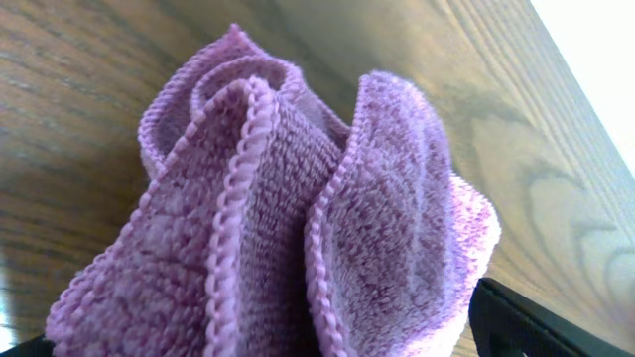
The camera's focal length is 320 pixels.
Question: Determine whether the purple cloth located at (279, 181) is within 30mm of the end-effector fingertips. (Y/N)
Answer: N

